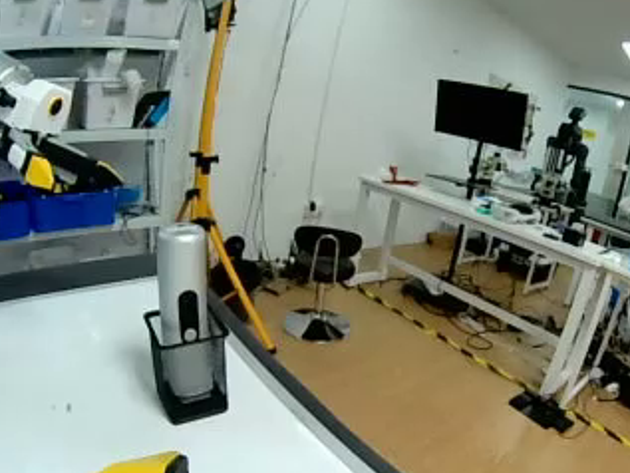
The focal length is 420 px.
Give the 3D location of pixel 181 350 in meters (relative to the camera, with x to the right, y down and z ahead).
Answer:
(-0.135, 0.106, 0.388)

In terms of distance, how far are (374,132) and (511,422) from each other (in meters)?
2.46

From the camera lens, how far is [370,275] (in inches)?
116.41

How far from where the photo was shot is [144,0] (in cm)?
161.7

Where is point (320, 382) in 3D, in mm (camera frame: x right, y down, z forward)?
(9, 638, 1777)

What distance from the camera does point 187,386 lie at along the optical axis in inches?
16.21

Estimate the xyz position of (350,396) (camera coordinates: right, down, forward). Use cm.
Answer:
(13.3, 67.5, 168.7)

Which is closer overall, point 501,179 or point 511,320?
point 511,320

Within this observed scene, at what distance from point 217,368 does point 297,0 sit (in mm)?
2800

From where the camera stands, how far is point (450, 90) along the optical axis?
96.19 inches

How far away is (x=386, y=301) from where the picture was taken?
267.6 centimetres

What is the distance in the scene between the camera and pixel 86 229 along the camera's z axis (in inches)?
67.21

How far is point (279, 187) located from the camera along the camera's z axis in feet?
9.73

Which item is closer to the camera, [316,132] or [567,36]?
[316,132]

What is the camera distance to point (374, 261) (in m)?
3.26

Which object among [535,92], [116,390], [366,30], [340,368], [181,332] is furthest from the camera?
[535,92]

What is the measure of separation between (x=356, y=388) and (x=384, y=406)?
0.527 ft

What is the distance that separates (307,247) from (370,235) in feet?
5.53

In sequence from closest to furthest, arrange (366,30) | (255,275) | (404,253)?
(255,275)
(366,30)
(404,253)

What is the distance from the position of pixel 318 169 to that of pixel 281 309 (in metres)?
1.16

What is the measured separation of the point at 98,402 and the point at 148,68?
1909 millimetres

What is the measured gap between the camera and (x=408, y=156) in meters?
3.58
